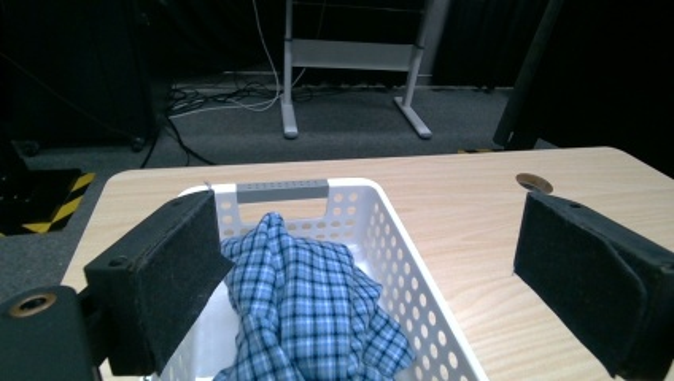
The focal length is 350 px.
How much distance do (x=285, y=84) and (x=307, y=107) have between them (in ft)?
0.775

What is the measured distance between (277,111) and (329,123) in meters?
0.328

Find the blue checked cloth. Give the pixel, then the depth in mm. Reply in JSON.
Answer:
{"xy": [307, 304], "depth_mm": 192}

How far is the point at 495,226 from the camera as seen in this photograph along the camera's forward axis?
1.325ft

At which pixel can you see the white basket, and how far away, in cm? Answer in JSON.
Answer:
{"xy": [414, 270], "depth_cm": 24.8}

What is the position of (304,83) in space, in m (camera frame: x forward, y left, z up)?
(2.363, 0.224, 0.738)

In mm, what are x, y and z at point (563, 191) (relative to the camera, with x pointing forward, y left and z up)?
(481, -318, -1)

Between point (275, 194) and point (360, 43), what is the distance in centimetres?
187.9

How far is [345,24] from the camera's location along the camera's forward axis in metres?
2.009

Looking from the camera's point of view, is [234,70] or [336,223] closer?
[336,223]

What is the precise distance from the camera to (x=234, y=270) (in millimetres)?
216

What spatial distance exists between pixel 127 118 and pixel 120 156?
185 mm

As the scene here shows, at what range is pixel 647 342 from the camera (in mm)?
61

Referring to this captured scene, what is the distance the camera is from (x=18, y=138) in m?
1.433

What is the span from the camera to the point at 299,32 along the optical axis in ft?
6.554

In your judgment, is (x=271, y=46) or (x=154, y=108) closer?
(x=154, y=108)

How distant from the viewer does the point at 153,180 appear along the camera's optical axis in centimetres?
40.9

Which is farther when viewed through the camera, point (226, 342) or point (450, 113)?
point (450, 113)

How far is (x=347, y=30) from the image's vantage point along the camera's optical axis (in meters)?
2.035
